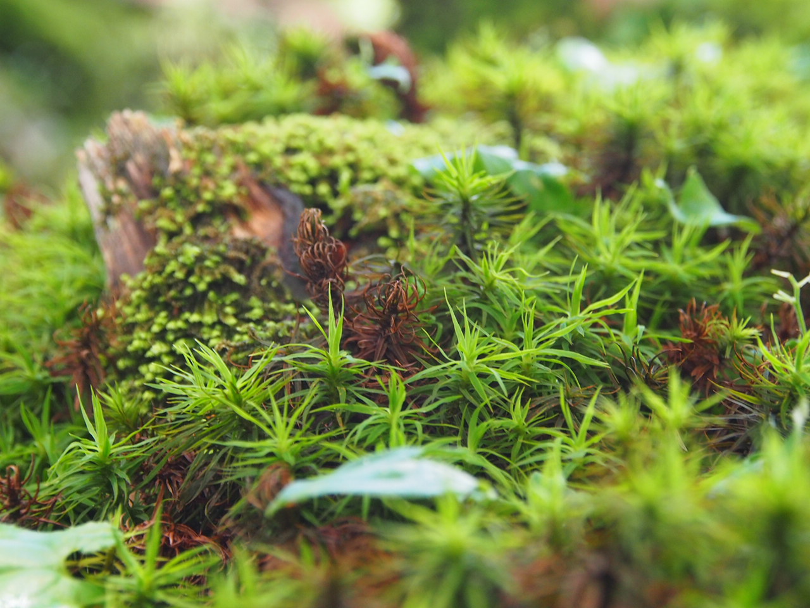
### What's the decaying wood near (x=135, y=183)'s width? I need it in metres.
Just about 0.059 metres.

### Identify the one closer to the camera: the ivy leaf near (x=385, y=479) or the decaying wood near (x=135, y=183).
The ivy leaf, by the look of it.

